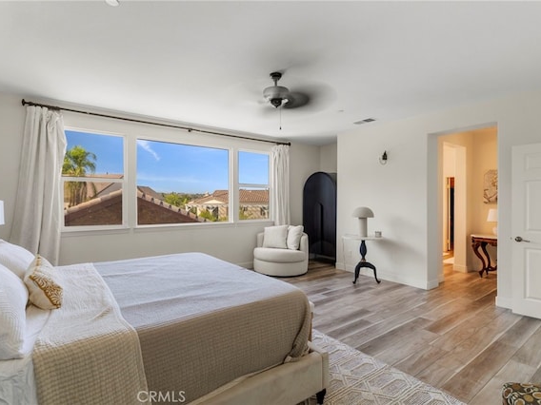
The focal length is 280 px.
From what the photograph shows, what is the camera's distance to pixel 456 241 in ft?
17.8

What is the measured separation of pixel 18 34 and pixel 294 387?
10.5 ft

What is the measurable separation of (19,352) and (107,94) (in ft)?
10.3

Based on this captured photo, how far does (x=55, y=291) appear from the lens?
160 cm

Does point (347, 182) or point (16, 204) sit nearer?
point (16, 204)

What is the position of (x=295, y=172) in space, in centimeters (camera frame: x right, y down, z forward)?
(55, -66, 626)

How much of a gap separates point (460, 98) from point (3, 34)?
4671 mm

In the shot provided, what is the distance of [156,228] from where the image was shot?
446 centimetres

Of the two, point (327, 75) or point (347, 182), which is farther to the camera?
point (347, 182)

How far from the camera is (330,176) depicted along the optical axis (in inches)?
235

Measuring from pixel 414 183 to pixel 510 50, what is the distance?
219 centimetres

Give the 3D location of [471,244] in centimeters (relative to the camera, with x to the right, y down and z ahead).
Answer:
(359, 76, 520)

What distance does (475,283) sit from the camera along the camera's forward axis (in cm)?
456

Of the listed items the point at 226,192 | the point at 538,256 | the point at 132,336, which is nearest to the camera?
the point at 132,336

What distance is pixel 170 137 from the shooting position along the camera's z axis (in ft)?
15.2

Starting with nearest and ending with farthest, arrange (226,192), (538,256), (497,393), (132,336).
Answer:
(132,336), (497,393), (538,256), (226,192)

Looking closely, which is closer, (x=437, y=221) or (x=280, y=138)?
(x=437, y=221)

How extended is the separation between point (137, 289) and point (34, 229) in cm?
235

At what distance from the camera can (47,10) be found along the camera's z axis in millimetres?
1879

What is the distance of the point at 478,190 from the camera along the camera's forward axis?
209 inches

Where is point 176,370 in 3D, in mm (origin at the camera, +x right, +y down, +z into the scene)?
(-456, 814, 1366)

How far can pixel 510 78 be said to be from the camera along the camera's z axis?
3.04 metres

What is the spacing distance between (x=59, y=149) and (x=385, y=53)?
391 centimetres
